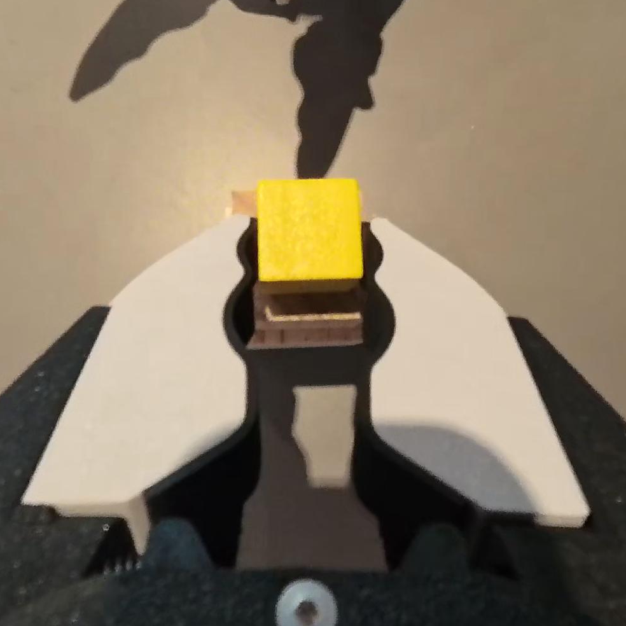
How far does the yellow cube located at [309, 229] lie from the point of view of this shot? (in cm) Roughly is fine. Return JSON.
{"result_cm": 12}
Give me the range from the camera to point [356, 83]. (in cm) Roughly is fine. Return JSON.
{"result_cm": 25}
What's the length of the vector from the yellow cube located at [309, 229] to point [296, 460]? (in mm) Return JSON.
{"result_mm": 135}
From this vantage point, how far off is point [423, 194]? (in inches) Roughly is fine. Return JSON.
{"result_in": 10}
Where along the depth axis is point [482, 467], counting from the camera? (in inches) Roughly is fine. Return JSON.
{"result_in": 3}
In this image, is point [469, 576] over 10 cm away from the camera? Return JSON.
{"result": false}
